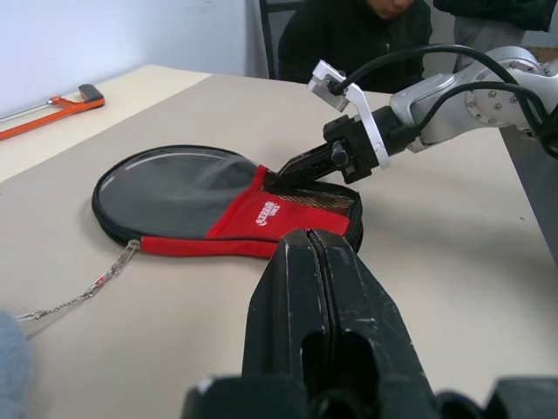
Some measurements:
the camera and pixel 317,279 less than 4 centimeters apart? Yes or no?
no
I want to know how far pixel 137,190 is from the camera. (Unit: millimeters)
About 376 millimeters.
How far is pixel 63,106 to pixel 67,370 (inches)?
Best guess: 23.0 inches.
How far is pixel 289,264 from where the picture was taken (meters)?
It's roughly 0.071 meters from the lens.
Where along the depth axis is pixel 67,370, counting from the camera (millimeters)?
The depth is 223 millimeters.
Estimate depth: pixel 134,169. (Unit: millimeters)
Maybe 411 millimeters.
